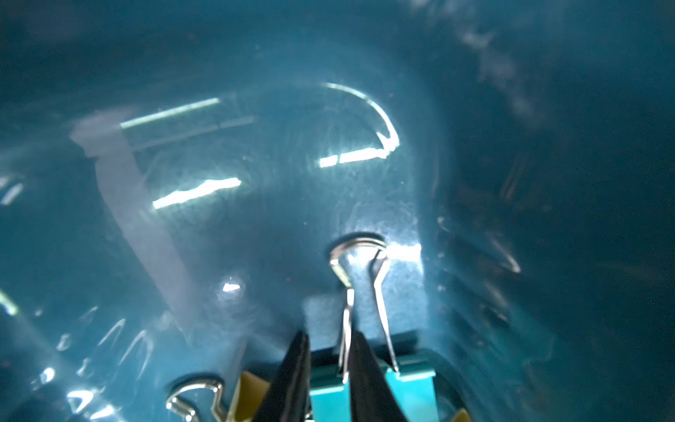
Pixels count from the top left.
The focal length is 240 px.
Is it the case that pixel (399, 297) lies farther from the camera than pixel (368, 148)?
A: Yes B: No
A
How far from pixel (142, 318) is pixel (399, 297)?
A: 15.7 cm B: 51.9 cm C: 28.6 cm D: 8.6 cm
D
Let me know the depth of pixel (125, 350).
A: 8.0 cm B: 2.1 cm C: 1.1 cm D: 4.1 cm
A
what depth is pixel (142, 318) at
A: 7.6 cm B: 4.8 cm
A
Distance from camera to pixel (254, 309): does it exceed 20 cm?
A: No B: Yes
A
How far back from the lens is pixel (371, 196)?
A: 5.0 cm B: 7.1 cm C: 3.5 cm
B
